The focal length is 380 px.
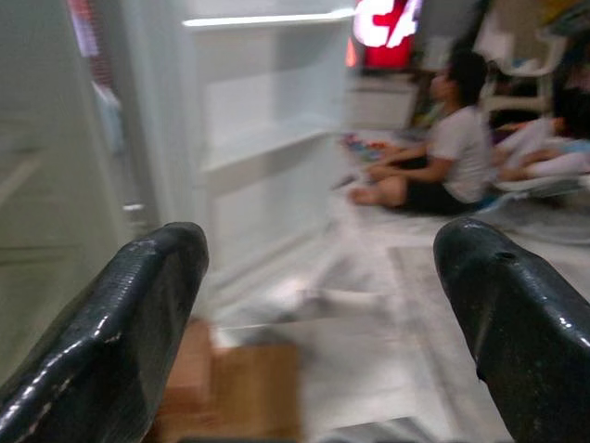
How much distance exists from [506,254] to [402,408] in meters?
1.007

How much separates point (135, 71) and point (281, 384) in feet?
2.578

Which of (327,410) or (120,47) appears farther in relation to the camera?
(327,410)

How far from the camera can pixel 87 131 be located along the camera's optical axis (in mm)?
531

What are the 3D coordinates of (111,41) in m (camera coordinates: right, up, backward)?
(-0.237, 0.232, -0.485)

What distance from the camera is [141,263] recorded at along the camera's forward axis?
7.0cm

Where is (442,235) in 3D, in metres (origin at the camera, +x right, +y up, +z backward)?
(0.041, -0.004, -0.105)

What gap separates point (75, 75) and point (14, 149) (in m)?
0.142

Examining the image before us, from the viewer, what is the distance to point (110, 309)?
0.201ft

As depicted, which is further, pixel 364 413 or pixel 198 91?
pixel 364 413

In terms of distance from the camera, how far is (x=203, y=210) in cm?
67.6

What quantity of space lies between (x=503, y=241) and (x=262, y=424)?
0.932 metres

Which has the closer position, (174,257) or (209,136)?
(174,257)

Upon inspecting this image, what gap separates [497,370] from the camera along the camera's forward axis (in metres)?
0.073

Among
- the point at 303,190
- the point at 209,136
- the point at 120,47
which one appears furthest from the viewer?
the point at 303,190

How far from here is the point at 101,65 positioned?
1.613 feet

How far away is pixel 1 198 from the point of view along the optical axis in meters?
0.437

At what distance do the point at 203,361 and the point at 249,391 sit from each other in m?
0.193

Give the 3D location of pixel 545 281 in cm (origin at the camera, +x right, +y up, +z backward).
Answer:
(4.6, -1.1, -6.7)

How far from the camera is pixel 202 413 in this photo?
0.832 meters

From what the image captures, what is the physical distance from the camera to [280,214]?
0.875 meters

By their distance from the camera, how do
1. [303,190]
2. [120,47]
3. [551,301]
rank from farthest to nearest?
[303,190] > [120,47] > [551,301]

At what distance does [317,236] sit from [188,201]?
39.3 centimetres
